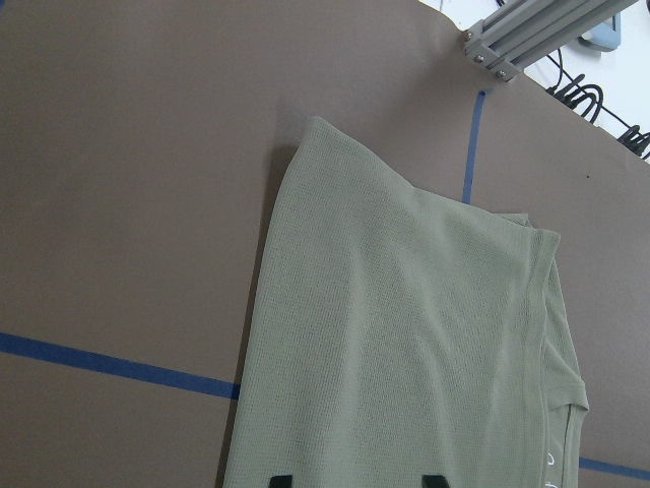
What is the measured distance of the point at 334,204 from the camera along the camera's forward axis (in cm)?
38.5

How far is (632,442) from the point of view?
1.705 feet

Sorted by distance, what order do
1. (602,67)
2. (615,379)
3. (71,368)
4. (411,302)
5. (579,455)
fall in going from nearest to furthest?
(71,368)
(411,302)
(579,455)
(615,379)
(602,67)

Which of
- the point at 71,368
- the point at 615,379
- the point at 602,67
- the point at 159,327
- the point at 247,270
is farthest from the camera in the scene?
the point at 602,67

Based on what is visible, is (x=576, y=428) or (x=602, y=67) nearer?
(x=576, y=428)

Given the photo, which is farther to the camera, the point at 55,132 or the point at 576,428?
the point at 576,428

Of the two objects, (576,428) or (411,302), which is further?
(576,428)

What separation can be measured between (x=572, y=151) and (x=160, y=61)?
0.47 meters

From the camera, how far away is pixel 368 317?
37.9cm

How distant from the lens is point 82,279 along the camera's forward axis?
28.7 cm

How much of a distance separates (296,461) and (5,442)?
0.572 feet

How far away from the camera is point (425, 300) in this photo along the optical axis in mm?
412

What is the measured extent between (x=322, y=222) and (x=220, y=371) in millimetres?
137

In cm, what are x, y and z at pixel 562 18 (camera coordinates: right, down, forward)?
(21.5, -20.7, 42.8)

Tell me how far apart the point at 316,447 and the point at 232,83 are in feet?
0.90

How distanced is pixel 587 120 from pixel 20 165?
2.013 feet

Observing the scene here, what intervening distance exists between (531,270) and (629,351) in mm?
182

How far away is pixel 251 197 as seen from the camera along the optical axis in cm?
35.2

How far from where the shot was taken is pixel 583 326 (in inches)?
20.28

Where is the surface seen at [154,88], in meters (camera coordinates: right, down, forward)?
(-0.120, -0.111, 0.332)

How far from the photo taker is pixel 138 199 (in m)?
0.31

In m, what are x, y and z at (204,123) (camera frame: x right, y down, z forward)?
(-0.088, -0.090, 0.345)

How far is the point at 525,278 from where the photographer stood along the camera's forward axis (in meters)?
0.48
